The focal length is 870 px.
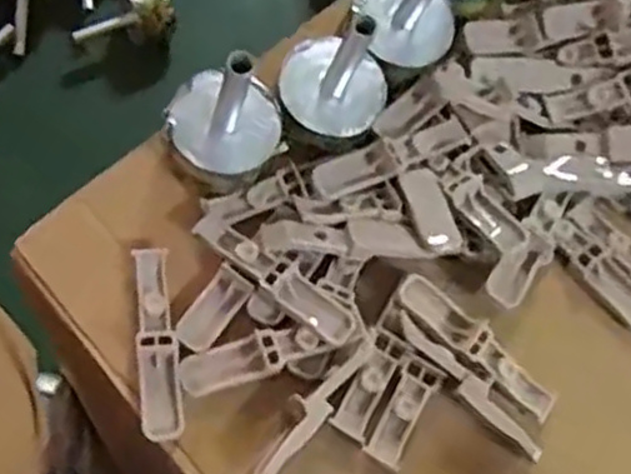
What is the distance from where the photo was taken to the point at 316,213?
49.0 centimetres

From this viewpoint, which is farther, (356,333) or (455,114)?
(455,114)

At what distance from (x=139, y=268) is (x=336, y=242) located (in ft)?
0.362

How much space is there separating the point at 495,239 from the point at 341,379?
0.403 ft

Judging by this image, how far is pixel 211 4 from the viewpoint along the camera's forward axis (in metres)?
1.023

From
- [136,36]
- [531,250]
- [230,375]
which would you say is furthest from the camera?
[136,36]

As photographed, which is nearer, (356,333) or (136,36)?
(356,333)

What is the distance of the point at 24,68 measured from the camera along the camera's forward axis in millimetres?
908

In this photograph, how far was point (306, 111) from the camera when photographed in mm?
489

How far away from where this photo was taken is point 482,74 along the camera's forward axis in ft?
1.786

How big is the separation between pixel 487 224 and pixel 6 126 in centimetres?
60.7

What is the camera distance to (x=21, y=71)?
2.980 feet

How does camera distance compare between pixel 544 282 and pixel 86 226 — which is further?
pixel 544 282

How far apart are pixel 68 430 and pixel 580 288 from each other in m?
0.437

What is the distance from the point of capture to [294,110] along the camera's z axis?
0.488 meters

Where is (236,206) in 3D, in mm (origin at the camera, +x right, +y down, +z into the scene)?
(-45, -17, 495)

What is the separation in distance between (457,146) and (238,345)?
0.582 feet

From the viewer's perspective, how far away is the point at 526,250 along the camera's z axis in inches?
20.17

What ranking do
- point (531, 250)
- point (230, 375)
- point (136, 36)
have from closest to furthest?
point (230, 375) < point (531, 250) < point (136, 36)

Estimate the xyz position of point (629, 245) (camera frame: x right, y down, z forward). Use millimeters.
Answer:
(180, 4, 533)

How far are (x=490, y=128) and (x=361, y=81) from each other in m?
0.089

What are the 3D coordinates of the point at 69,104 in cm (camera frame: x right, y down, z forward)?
(-27.6, -14.8, 94.3)

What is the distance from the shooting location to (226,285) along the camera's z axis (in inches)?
18.81
